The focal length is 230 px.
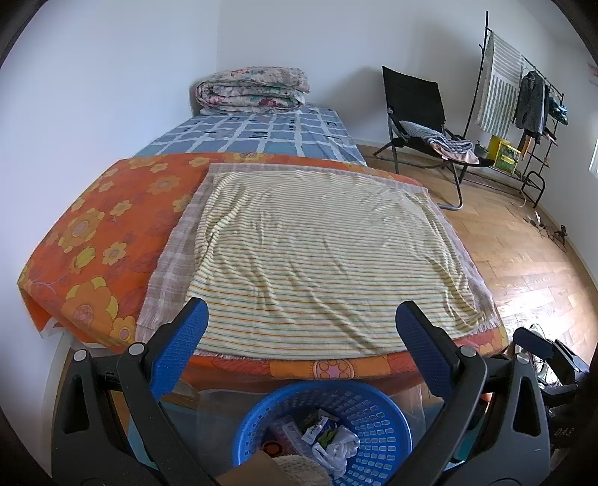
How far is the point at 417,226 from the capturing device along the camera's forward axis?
1.640ft

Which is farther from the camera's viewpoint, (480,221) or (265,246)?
(480,221)

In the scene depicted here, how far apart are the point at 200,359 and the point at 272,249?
0.22m

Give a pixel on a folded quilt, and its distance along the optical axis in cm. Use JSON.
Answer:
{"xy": [254, 89], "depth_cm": 124.8}

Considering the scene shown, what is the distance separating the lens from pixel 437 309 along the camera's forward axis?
335mm

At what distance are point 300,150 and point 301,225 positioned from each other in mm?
504

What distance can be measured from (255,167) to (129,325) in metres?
0.50

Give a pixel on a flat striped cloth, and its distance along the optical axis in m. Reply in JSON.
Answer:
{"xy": [318, 254], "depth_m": 0.401}

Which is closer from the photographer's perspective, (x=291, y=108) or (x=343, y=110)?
(x=291, y=108)

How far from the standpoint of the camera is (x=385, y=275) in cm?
37.9

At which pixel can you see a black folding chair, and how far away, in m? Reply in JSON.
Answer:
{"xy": [422, 111], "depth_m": 1.390}

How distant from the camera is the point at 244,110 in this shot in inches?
52.10

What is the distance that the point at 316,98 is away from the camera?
1681 mm

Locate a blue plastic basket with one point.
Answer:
(378, 429)

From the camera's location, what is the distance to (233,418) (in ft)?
1.30

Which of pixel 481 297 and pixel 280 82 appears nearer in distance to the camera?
pixel 481 297

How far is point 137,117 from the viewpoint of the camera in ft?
2.49

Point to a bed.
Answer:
(93,232)

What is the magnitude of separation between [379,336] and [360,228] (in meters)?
0.23

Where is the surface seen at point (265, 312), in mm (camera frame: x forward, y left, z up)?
(310, 48, -108)

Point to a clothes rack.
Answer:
(523, 93)

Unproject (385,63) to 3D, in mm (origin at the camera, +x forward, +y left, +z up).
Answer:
(1425, -709, 1438)

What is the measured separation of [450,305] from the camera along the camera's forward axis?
34.4 centimetres
